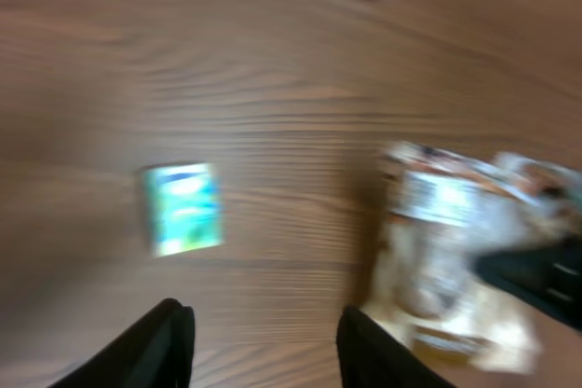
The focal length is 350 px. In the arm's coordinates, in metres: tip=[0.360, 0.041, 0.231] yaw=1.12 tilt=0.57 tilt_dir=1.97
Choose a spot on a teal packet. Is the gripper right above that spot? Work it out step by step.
Teal packet: at (181, 188)
Where the gripper would land: (161, 224)
Error right in the image ~ 0.016 m
Error up in the image ~ 0.030 m
Image right, in the arm's axes = (cos(yaw), sin(yaw)) = (cos(1.12), sin(1.12)) = (0.436, 0.900)
Image up, in the arm's axes = (-sin(yaw), cos(yaw)) = (-0.900, 0.436)
Move = error right * image right + error up * image up = 0.016 * (0.436, 0.900) + 0.030 * (-0.900, 0.436) = (-0.020, 0.027) m
New position = tip + move = (0.360, 0.041) + (-0.020, 0.027) = (0.340, 0.068) m
Length of the move = sqrt((-0.020)**2 + 0.027**2) = 0.034 m
Lined up (within 0.02 m)? 0.034 >= 0.02, so no
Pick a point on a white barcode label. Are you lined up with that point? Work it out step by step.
White barcode label: at (438, 195)
Where the gripper would land: (161, 224)
Error right in the image ~ 0.225 m
Error up in the image ~ 0.027 m
Image right, in the arm's axes = (cos(yaw), sin(yaw)) = (cos(1.12), sin(1.12)) = (0.436, 0.900)
Image up, in the arm's axes = (-sin(yaw), cos(yaw)) = (-0.900, 0.436)
Move = error right * image right + error up * image up = 0.225 * (0.436, 0.900) + 0.027 * (-0.900, 0.436) = (0.074, 0.214) m
New position = tip + move = (0.360, 0.041) + (0.074, 0.214) = (0.434, 0.255) m
Length of the move = sqrt(0.074**2 + 0.214**2) = 0.226 m
Lined up (within 0.02 m)? 0.226 >= 0.02, so no
